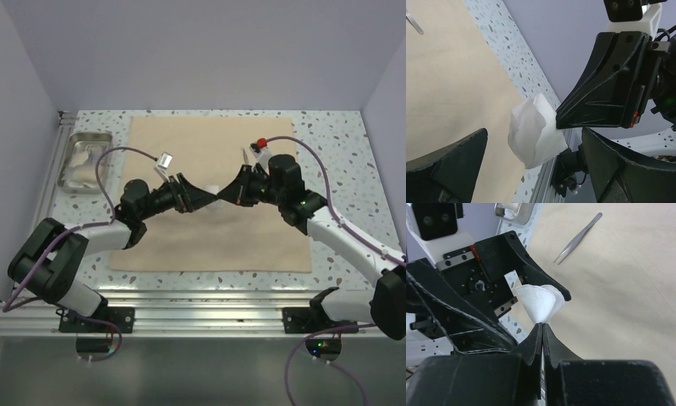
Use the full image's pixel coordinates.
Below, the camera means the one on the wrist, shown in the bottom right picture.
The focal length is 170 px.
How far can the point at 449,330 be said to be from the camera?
0.543 ft

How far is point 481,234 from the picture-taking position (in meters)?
0.648

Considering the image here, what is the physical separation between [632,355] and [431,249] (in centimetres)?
31.2

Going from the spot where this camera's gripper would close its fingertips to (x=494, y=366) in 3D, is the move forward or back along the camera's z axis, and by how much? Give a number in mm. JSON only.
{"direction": "back", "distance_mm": 117}

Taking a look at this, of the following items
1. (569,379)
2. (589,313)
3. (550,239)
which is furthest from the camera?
(550,239)

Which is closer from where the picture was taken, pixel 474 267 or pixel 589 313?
pixel 474 267

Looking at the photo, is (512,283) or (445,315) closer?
(445,315)

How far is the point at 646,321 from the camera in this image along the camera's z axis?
25.6 cm

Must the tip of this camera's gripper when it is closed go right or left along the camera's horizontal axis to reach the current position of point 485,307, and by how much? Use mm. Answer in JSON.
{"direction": "left", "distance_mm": 69}

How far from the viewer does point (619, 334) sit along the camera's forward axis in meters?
0.284

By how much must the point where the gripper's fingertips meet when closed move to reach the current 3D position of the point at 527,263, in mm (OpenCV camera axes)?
(-20, -73, 63)

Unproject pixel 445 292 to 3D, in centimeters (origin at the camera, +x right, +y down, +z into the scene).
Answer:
(-9.1, -1.3, 15.0)

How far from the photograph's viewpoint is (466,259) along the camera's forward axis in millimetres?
193

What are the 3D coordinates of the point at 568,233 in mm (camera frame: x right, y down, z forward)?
(54, -168, 376)

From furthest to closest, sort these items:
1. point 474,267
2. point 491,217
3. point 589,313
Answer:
point 491,217 → point 589,313 → point 474,267

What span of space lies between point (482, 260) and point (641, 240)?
248mm

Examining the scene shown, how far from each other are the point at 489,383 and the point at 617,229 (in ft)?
1.114

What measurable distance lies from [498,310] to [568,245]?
9.16 inches

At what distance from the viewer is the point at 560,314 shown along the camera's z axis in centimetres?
37.7

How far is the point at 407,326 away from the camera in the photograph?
0.876 ft

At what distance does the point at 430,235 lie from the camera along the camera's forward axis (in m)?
0.175

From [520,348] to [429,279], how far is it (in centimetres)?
11.8

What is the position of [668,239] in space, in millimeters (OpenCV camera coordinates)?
(183, -100, 242)

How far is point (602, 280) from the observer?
311 millimetres

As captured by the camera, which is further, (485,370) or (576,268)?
(576,268)

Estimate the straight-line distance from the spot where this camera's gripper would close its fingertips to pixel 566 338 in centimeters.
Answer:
22.4
